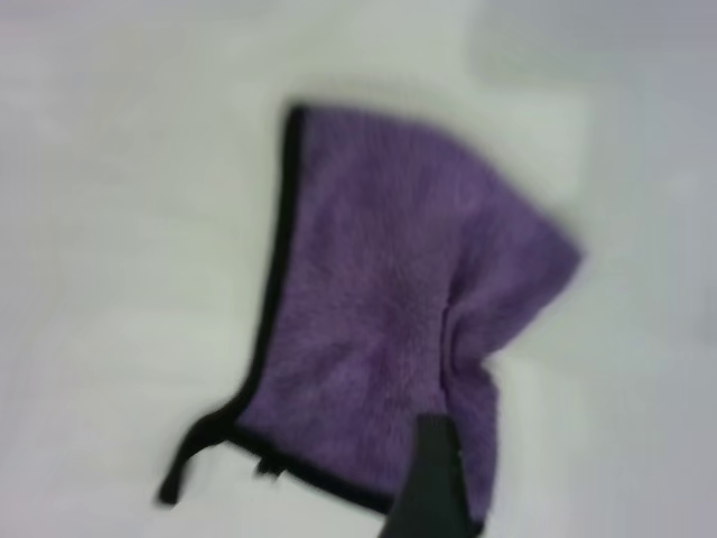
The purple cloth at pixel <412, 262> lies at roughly 23 cm from the camera.
